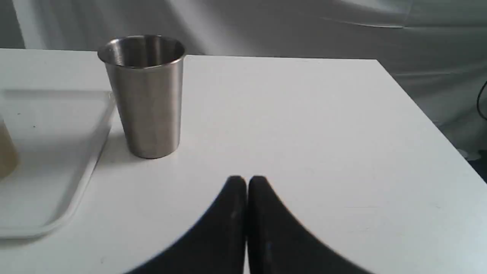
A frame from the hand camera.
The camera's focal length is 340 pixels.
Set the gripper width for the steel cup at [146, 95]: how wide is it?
roughly 2.8 inches
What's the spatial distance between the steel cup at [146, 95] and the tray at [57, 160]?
roughly 5.2 inches
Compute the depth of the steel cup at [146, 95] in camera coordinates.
roughly 13.2 inches
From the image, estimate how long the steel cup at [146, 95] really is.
roughly 5.3 inches
